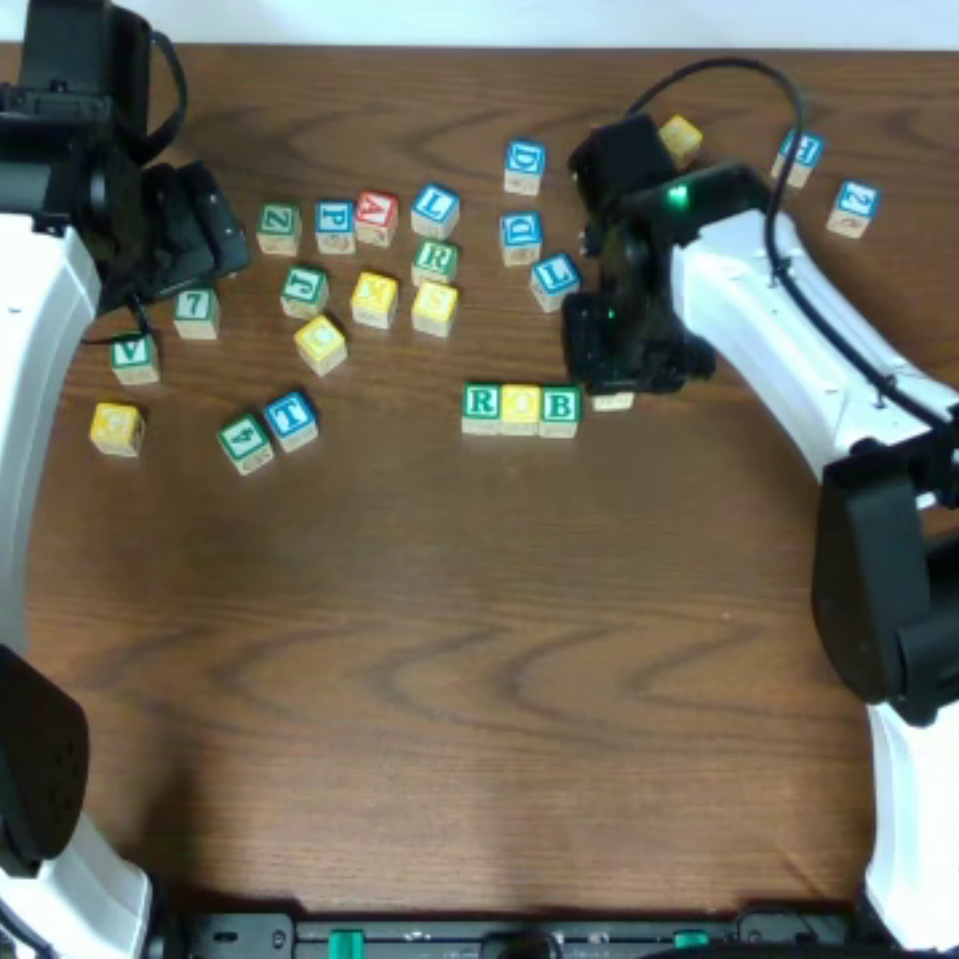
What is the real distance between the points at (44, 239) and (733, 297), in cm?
32.9
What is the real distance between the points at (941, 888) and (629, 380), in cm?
36.8
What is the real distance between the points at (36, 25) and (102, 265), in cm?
12.5
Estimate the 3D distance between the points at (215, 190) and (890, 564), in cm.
43.8
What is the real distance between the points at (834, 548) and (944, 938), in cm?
27.0
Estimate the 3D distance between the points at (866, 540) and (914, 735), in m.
0.119
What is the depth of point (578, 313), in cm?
84.0
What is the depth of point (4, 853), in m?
0.470
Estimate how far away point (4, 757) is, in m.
0.429
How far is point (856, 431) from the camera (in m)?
0.534
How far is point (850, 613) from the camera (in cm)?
54.8
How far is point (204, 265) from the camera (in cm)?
69.6
